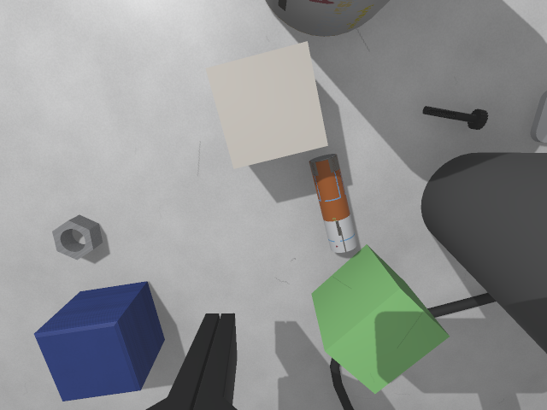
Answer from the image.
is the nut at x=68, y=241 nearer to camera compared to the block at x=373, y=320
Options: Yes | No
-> No
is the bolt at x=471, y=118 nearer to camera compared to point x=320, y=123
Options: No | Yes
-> No
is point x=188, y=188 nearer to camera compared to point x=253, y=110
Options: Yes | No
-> No
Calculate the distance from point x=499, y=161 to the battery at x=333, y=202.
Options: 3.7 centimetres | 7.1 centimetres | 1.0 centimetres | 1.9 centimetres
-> 7.1 centimetres
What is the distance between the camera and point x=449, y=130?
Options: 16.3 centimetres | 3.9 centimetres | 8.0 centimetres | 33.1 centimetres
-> 16.3 centimetres
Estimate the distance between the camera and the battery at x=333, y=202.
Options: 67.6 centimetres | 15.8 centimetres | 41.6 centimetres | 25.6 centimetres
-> 15.8 centimetres
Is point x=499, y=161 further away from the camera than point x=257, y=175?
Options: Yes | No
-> No
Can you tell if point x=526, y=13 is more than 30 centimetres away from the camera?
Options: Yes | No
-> No
